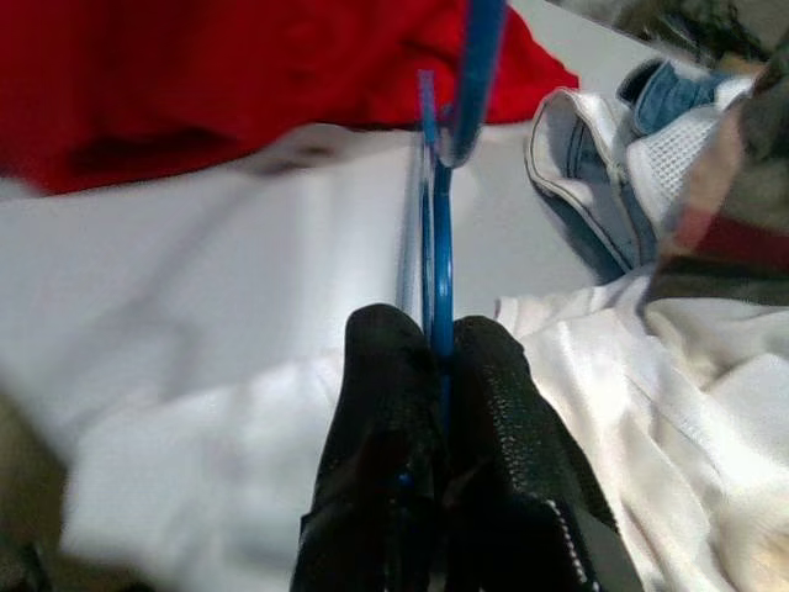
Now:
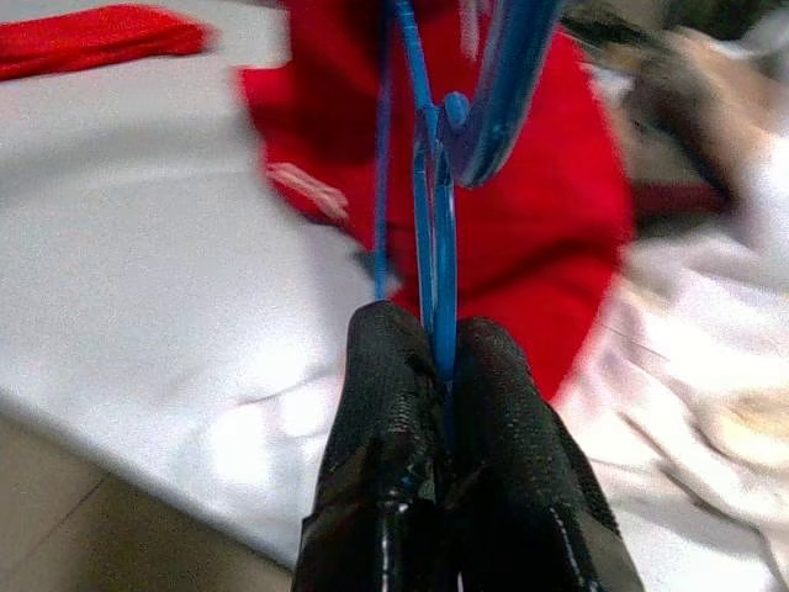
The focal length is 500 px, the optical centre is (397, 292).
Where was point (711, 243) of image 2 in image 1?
out of view
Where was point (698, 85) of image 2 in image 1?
out of view
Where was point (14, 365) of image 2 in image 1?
out of view
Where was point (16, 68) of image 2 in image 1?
out of view
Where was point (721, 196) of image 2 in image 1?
out of view
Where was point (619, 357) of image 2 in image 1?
[641, 431]
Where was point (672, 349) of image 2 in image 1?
[711, 440]
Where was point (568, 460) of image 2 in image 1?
on the gripper
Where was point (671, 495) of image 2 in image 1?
out of view
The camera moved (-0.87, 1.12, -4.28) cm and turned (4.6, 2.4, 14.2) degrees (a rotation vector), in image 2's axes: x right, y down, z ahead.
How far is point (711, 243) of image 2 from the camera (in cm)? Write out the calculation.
In image 1: out of view, so can't triangulate
Depth ≈ 21.8 cm
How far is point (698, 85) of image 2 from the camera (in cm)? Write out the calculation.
In image 1: out of view, so can't triangulate
Depth ≈ 21.3 cm
